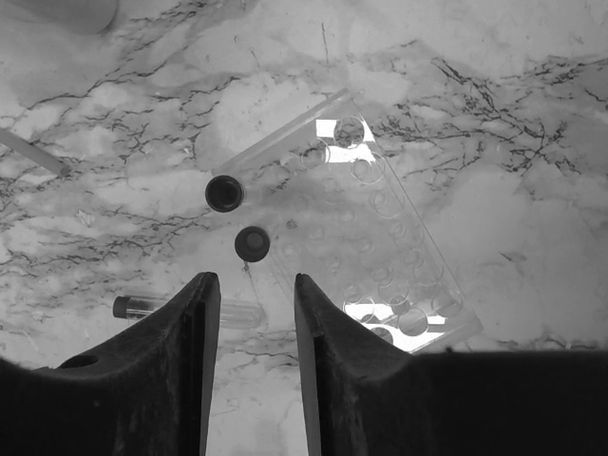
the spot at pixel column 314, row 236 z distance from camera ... 23.4 cm
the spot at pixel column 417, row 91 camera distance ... 22.7 cm
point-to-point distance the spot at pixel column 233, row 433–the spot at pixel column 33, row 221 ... 17.5 cm
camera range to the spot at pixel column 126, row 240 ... 23.3 cm
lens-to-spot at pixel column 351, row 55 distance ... 22.4 cm
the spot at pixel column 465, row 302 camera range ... 23.9 cm
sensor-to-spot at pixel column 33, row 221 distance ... 23.1 cm
